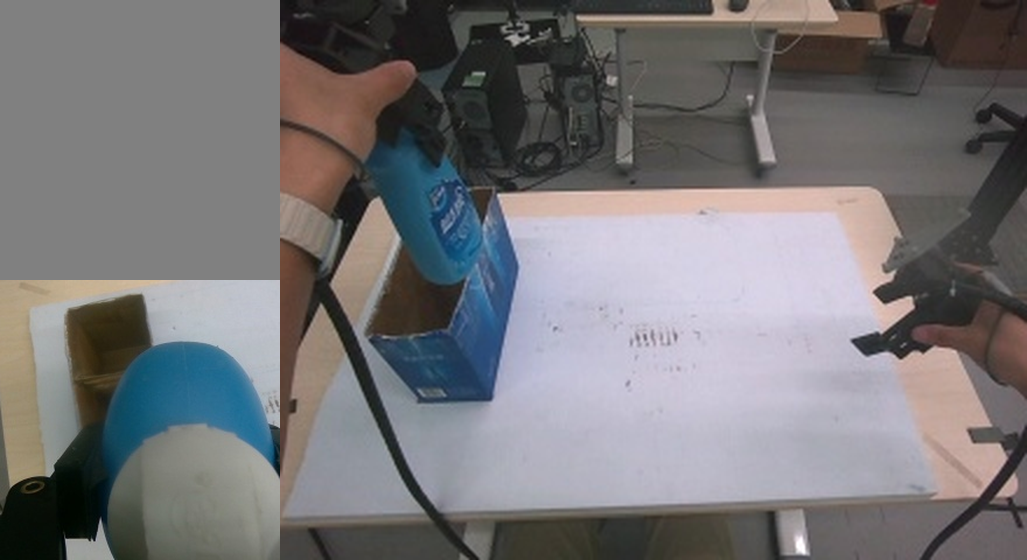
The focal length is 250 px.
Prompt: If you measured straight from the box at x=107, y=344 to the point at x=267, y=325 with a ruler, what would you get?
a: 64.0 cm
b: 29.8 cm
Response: b: 29.8 cm

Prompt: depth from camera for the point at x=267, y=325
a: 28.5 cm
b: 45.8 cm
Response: b: 45.8 cm

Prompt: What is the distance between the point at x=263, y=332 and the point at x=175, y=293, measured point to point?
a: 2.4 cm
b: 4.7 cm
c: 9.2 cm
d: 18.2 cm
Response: d: 18.2 cm

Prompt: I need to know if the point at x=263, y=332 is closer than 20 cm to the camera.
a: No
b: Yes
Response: a: No

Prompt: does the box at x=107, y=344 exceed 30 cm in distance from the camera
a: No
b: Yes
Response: b: Yes

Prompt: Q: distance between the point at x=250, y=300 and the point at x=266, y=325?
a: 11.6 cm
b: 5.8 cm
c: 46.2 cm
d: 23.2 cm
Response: b: 5.8 cm

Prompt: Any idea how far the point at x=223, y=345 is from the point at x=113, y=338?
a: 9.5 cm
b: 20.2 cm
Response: b: 20.2 cm

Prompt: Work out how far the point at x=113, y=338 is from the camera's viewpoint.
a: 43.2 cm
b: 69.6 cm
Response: a: 43.2 cm

